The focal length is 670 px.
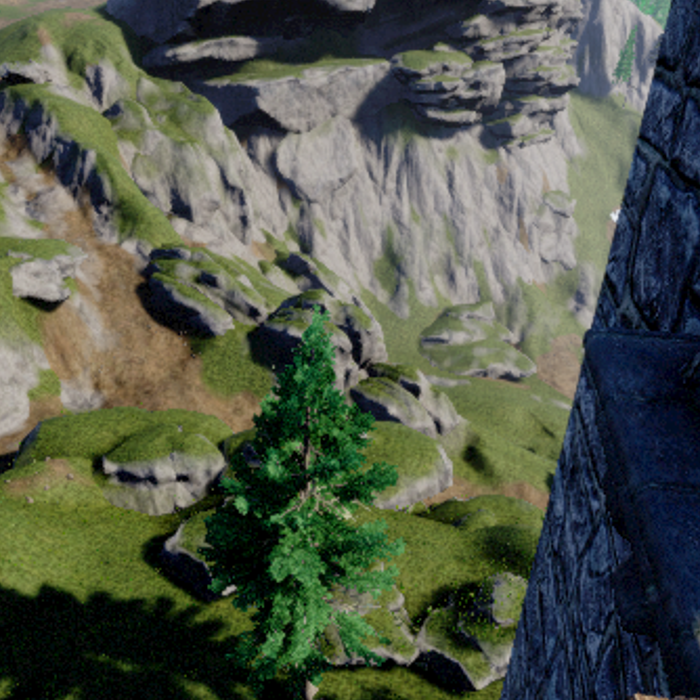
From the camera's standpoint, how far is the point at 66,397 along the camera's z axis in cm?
3696

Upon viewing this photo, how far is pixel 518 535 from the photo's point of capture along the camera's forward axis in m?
27.0

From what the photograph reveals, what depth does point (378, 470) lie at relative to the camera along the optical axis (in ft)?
56.3

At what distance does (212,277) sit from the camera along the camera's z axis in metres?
43.4

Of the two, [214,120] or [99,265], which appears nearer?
[99,265]

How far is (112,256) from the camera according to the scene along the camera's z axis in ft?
148

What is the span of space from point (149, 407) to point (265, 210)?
37111 mm

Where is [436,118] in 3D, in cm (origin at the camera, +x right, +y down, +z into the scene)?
(896, -2532, 7676)

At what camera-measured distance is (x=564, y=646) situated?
519 cm

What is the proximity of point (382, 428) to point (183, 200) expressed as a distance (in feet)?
119

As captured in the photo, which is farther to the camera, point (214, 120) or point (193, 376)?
point (214, 120)

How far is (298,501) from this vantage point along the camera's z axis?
50.4 feet

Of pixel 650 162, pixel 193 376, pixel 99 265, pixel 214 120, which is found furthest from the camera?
pixel 214 120

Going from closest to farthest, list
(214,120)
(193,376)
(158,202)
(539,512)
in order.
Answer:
(539,512), (193,376), (158,202), (214,120)

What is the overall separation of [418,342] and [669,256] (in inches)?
2744

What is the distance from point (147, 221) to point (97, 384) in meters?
14.3

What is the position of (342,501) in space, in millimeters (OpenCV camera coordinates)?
(-255, 3775, 16772)

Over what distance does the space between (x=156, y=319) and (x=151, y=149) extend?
78.6 feet

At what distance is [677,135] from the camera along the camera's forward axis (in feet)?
13.6

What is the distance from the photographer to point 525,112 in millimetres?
83965

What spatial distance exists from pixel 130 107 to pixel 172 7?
13063 millimetres

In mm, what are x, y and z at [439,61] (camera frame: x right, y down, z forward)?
(8892, -30546, 74593)

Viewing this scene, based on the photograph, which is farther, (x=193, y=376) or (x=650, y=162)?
(x=193, y=376)
